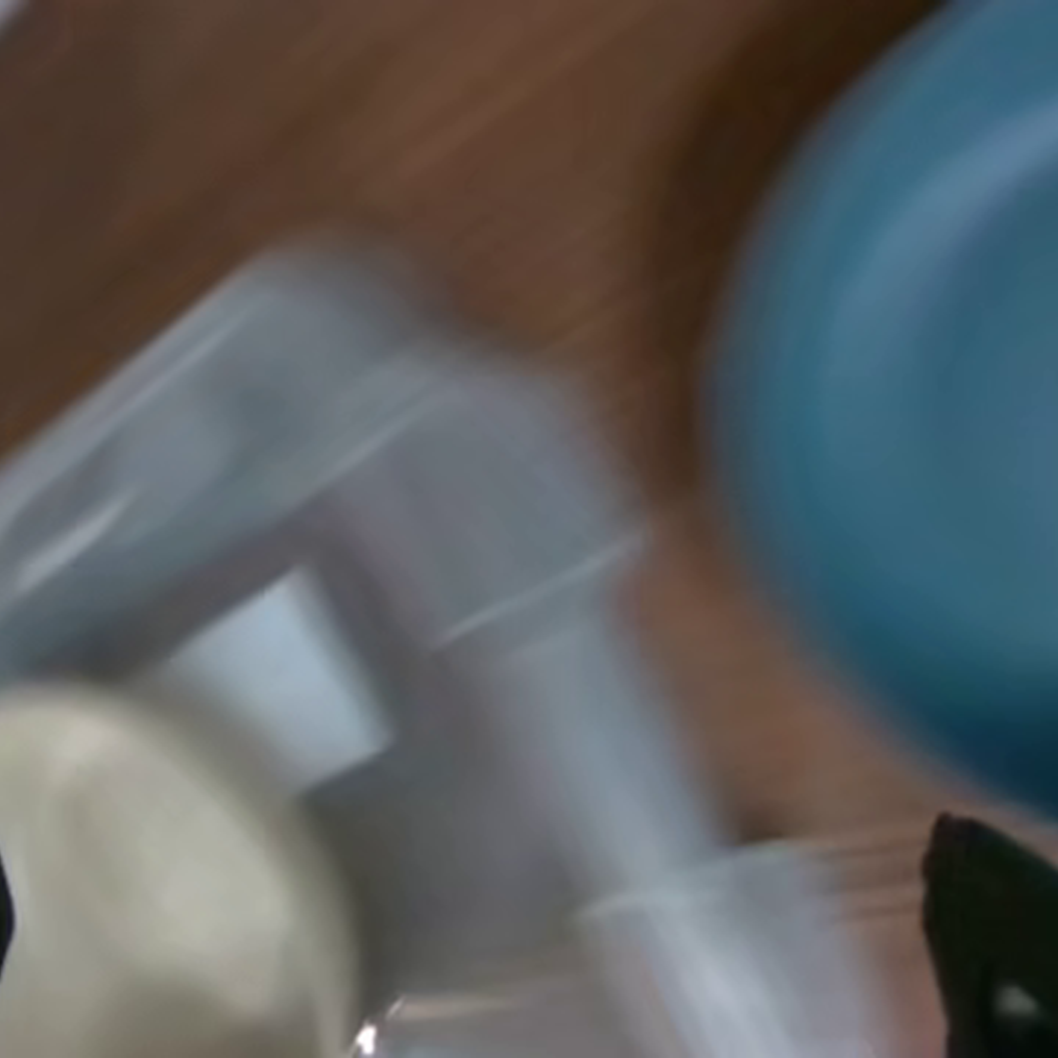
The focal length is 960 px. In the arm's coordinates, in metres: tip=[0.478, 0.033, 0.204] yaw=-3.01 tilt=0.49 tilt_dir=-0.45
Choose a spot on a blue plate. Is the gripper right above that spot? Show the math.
Blue plate: at (1056, 371)
Where the gripper would land: (737, 535)
Offset right in the picture ≈ 0.078 m
Offset up in the picture ≈ 0.049 m
Picture right, in the arm's axes = (cos(yaw), sin(yaw)) = (cos(-3.01), sin(-3.01)) = (-0.991, -0.131)
Picture up, in the arm's axes = (-sin(yaw), cos(yaw)) = (0.131, -0.991)
Move = offset right × picture right + offset up × picture up = 0.078 × (-0.991, -0.131) + 0.049 × (0.131, -0.991) = (-0.071, -0.059) m
Goal = tip + move = (0.478, 0.033) + (-0.071, -0.059) = (0.407, -0.026) m
Length of the move = √((-0.071)² + (-0.059)²) = 0.092 m
Lined up (within 0.02 m)? 0.092 ≥ 0.02, so no
